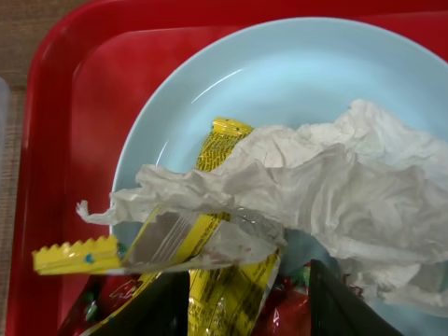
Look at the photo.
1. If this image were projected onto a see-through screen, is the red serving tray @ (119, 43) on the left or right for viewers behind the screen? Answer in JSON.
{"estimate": "right"}
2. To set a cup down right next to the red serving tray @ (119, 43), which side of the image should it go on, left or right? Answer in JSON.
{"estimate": "left"}
